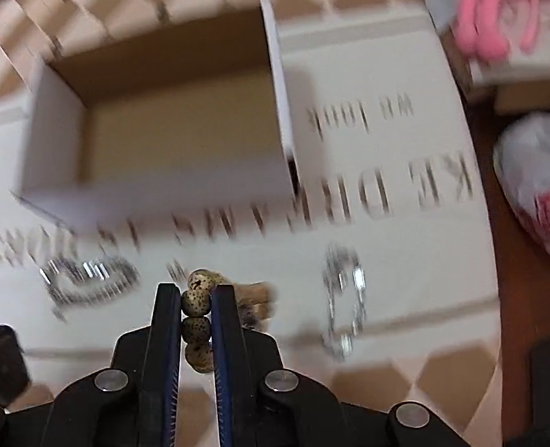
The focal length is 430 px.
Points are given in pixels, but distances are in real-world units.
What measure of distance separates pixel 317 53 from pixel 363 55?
0.123ft

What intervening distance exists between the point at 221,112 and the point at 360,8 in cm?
15.6

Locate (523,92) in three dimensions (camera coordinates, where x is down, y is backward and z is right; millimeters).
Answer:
(-210, -623, 443)

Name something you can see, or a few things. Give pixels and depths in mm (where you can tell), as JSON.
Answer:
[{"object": "open box", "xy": [171, 141], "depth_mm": 312}, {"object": "link bracelet", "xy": [343, 306]}, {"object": "chain bracelet", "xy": [88, 280]}, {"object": "table", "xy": [426, 244], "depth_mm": 269}]

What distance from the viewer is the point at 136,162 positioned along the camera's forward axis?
311mm

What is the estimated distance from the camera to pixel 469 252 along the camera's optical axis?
0.865ft

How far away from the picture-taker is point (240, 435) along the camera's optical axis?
7.0 cm

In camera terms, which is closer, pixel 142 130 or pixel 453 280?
pixel 453 280

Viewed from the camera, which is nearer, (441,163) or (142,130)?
(441,163)

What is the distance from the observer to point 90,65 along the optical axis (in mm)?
301

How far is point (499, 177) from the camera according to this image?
2.259 feet

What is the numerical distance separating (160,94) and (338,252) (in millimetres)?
188

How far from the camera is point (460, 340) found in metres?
0.249

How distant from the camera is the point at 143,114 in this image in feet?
1.058

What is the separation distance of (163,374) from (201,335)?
0.127 ft

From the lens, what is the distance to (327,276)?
0.271 m

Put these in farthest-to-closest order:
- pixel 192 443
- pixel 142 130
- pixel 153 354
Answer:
pixel 142 130
pixel 192 443
pixel 153 354

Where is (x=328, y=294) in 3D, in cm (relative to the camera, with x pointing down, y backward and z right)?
(4.5, -26.8, 3.5)
